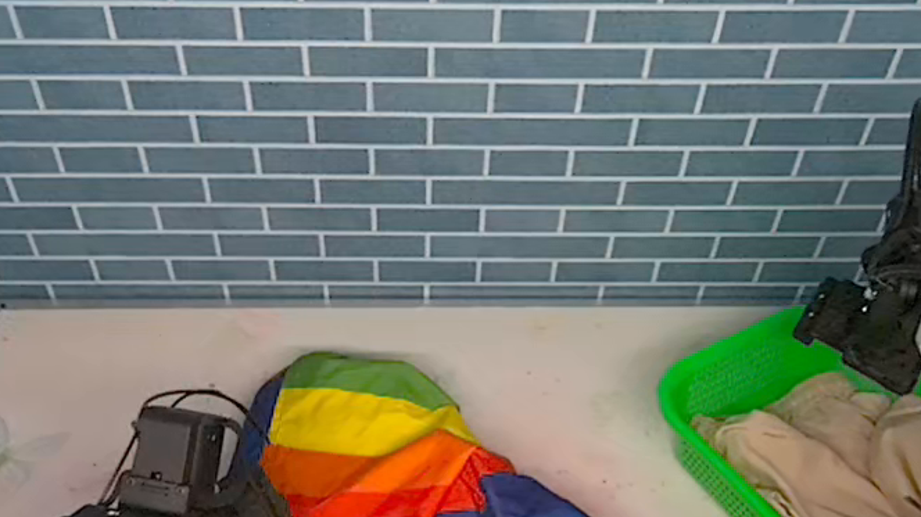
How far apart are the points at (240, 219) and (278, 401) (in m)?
0.25
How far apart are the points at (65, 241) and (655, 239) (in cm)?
69.9
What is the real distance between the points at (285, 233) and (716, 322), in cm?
53.0
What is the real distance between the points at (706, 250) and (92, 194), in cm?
72.1
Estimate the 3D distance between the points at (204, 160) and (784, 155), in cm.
63.7
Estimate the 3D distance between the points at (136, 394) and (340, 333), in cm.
24.9
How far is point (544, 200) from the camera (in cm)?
116.4
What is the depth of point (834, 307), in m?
0.97
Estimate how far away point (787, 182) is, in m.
1.15
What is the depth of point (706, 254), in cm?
123.2
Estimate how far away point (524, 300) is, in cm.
129.1
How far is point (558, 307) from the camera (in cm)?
126.3
